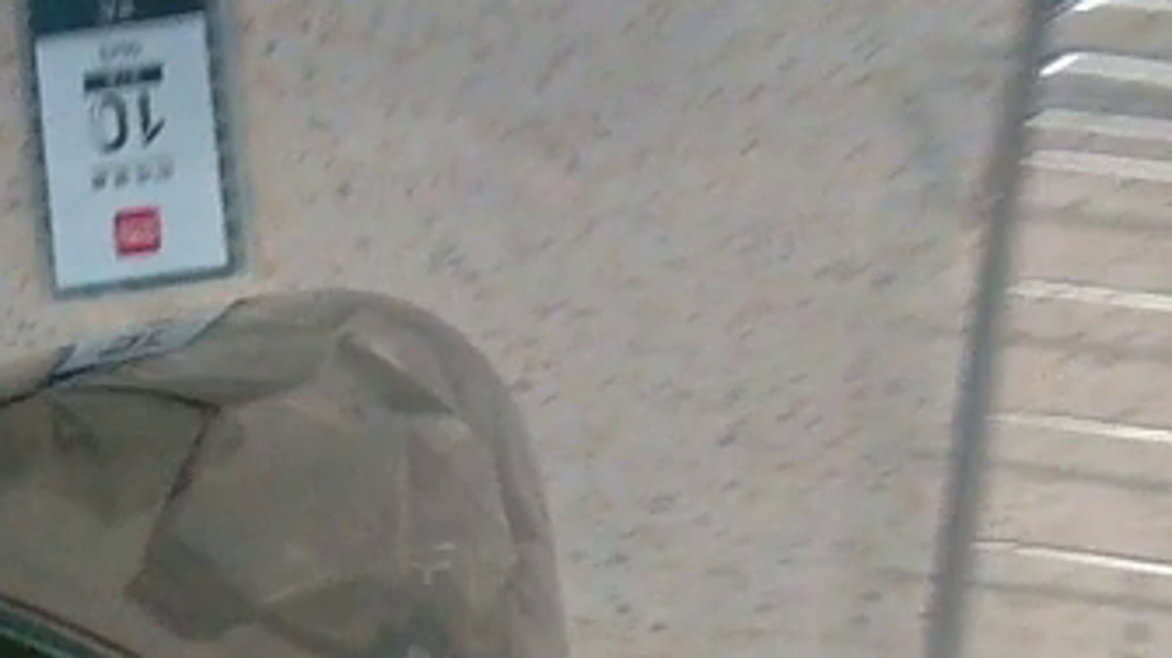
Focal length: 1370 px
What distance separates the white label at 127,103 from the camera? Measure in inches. 13.8 in.
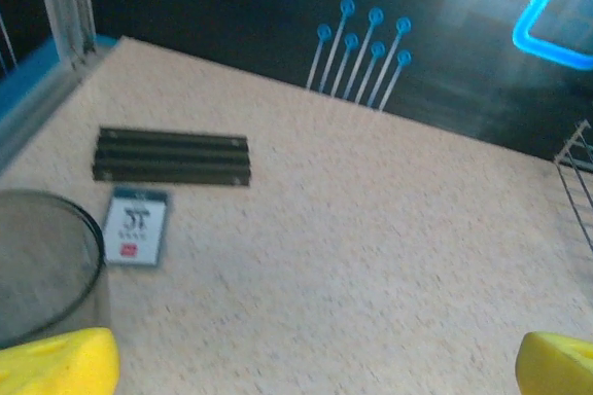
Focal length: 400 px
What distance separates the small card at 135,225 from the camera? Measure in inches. 13.8 in.
